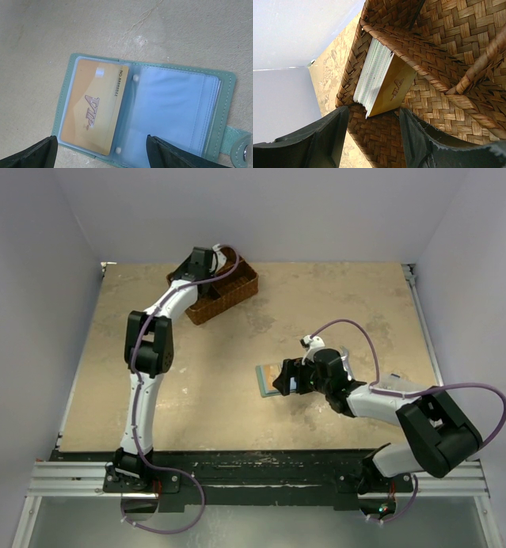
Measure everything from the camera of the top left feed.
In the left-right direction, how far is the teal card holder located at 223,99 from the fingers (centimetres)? About 9.8cm right, I think.
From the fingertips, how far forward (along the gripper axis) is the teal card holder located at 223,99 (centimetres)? Roughly 2.1cm.
